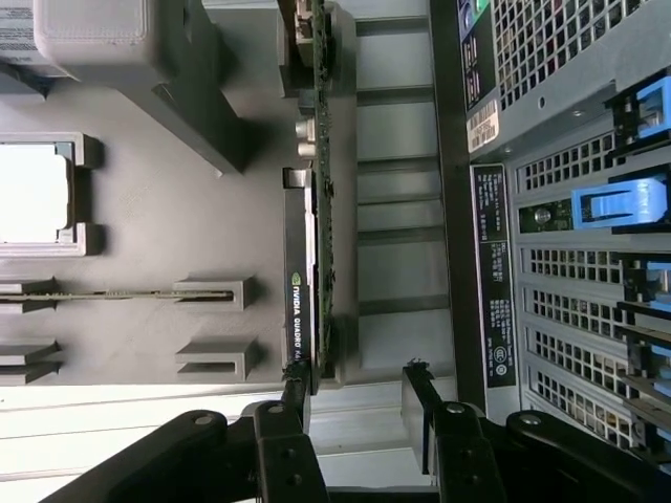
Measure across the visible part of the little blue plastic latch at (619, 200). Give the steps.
Actual size ≈ 1.1 cm
Edges: (618, 182), (622, 225)
Apparent size = √((622 - 618)² + (225 - 182)²) = 43 px
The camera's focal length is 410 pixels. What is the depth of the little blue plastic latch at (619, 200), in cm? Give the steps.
Depth = focal length · actual size / apparent size = 410 · 1.1 / 43 = 10.5 cm
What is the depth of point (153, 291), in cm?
21.7
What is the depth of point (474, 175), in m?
0.219
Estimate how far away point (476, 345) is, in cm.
22.3
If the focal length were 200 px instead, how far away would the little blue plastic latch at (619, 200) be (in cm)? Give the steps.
Depth = focal length · actual size / apparent size = 200 · 1.1 / 43 = 5.1 cm
